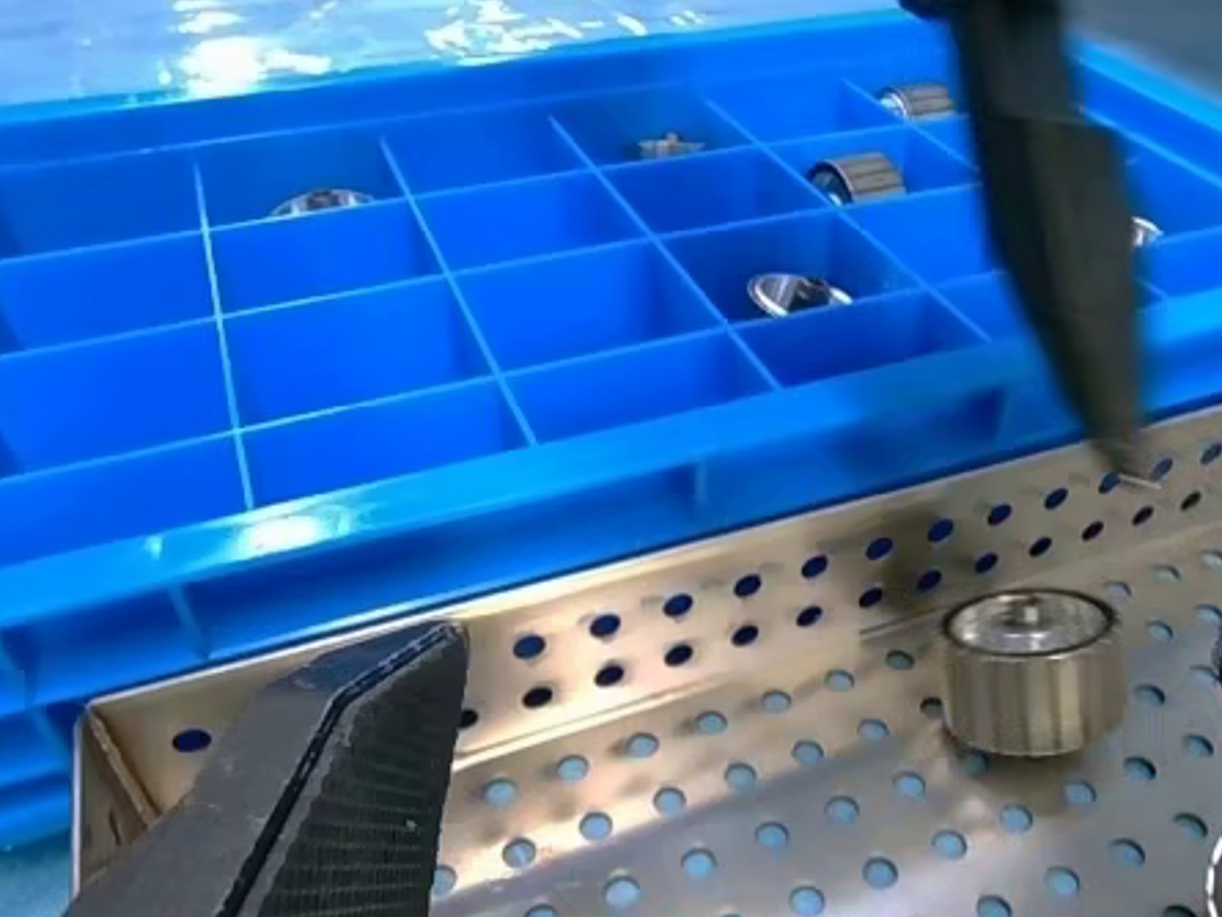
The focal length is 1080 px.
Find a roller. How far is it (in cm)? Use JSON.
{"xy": [1028, 665], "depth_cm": 19.8}
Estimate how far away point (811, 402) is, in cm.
20.4
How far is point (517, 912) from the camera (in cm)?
17.9
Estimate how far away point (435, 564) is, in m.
0.181
